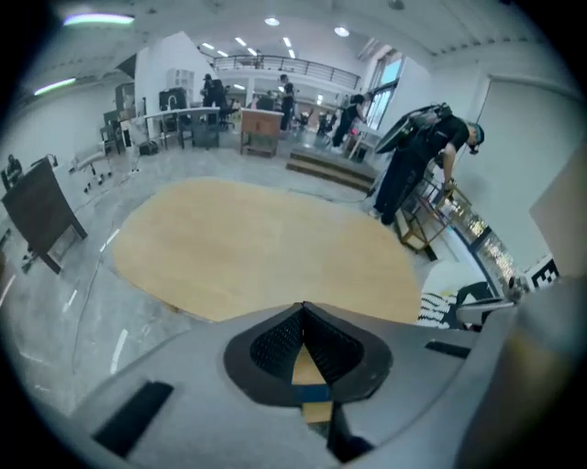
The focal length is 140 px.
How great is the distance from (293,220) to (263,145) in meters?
2.525

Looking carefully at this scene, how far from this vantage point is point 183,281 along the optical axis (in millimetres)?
225

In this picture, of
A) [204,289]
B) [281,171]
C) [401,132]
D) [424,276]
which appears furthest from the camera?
[281,171]

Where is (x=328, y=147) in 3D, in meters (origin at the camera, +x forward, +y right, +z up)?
(2.988, 0.735, 2.102)

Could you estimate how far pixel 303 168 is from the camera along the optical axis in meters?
2.005

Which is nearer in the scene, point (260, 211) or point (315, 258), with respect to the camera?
point (315, 258)

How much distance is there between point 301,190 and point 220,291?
1.545 m

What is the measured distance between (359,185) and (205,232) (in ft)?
7.588

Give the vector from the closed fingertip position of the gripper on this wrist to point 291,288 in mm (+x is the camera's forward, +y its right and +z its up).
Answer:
(169, -22, -59)

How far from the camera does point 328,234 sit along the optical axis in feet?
1.397

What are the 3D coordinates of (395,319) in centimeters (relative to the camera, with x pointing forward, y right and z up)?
(26.6, 23.7, -20.7)

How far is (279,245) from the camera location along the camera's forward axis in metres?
0.352

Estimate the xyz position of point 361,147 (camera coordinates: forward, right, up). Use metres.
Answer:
(3.116, 1.665, 2.293)

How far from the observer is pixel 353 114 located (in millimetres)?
2191

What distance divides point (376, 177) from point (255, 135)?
2.369 meters

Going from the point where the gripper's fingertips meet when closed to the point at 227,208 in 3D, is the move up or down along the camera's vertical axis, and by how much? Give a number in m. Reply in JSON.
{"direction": "up", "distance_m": 0.135}

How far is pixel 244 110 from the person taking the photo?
1643mm

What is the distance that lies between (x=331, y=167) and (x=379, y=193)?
1104 mm

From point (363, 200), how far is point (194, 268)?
207.9cm

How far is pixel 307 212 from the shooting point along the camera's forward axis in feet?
1.581

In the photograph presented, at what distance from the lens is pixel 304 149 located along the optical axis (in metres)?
2.359

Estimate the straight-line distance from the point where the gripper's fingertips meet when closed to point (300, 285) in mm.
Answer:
187

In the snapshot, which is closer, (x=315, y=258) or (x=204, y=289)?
(x=204, y=289)

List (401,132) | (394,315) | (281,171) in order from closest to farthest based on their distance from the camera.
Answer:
(394,315) → (401,132) → (281,171)

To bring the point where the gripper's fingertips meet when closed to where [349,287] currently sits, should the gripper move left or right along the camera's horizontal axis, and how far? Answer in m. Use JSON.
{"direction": "right", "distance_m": 0.115}

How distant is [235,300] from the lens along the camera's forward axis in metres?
0.232

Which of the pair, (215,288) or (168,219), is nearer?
(215,288)
